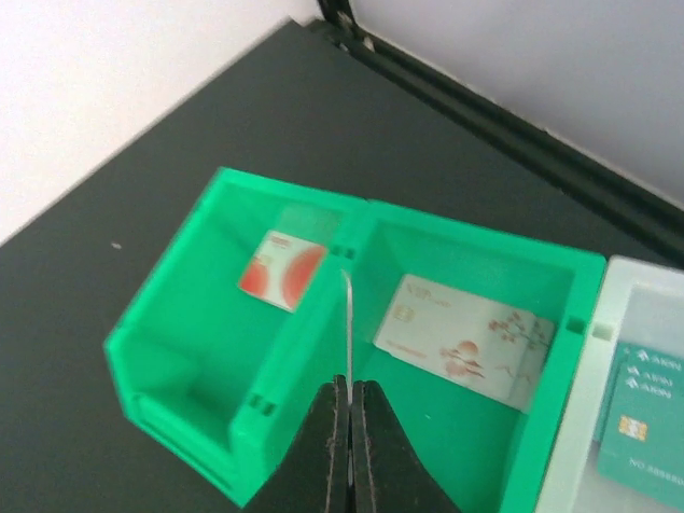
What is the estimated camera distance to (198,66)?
0.503 m

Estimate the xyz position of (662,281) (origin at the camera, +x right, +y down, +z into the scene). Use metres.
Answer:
(0.132, 0.010, 0.172)

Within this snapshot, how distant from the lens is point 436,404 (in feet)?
0.826

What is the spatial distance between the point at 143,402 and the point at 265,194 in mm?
157

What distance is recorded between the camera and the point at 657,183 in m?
0.292

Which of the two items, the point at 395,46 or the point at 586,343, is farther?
the point at 395,46

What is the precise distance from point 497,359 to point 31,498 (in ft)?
1.178

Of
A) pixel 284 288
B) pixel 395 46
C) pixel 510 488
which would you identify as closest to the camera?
pixel 510 488

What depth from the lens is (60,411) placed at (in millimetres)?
348

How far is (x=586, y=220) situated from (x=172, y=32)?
1.494 feet

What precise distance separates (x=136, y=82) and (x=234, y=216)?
285mm

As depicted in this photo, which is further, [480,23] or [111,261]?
[111,261]

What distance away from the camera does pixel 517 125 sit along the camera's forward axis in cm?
33.4

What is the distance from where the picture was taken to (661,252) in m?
0.261

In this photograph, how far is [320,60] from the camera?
0.456 metres

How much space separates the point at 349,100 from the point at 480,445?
31.9 centimetres

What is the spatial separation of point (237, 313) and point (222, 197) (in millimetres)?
93

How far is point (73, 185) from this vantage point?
20.11 inches

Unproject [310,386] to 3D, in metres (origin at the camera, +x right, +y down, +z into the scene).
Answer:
(-0.016, 0.068, 0.220)

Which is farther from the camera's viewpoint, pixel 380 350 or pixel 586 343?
pixel 380 350

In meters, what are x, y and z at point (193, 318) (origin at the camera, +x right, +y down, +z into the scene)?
(-0.107, 0.045, 0.301)

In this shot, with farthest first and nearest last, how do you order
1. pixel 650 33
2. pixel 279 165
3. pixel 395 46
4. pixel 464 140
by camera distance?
pixel 395 46 > pixel 279 165 > pixel 464 140 > pixel 650 33

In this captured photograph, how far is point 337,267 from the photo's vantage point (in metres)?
0.227
